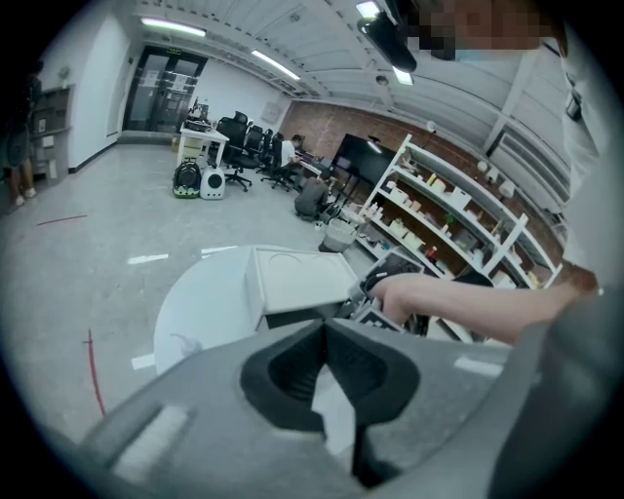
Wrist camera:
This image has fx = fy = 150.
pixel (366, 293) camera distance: 22.1 cm
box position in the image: (292, 284)
